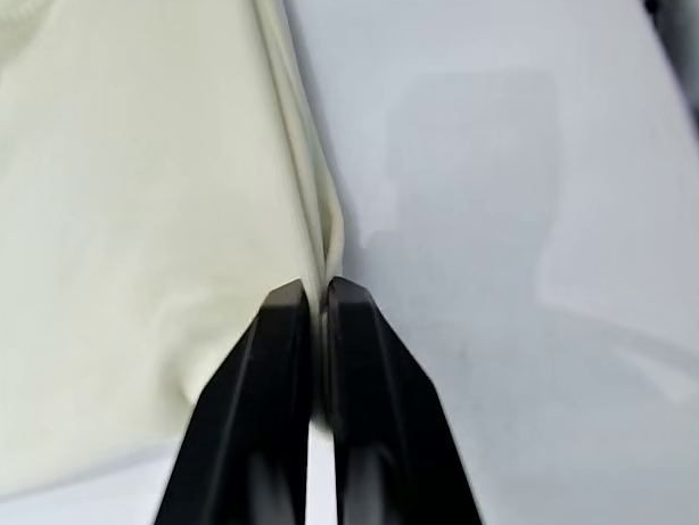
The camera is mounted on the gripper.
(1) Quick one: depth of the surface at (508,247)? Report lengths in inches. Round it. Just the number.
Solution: 4
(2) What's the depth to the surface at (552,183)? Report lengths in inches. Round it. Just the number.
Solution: 4
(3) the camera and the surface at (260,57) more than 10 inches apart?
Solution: no
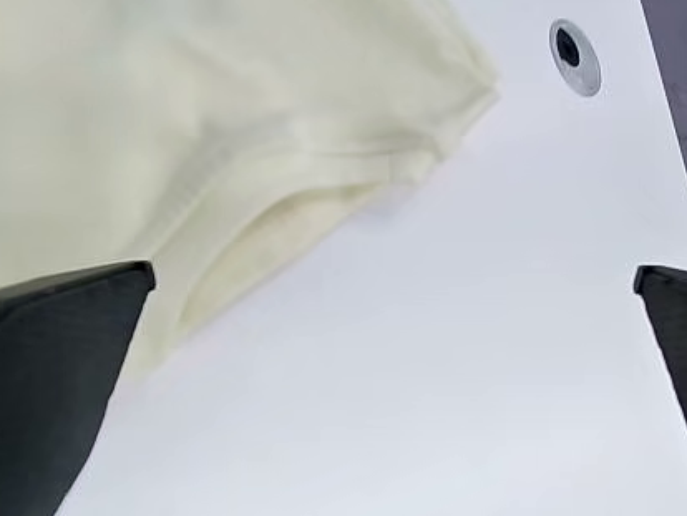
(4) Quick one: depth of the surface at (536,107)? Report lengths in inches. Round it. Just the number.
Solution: 12
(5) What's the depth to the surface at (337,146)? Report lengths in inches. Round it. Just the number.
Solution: 8
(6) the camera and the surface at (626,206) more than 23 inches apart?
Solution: no
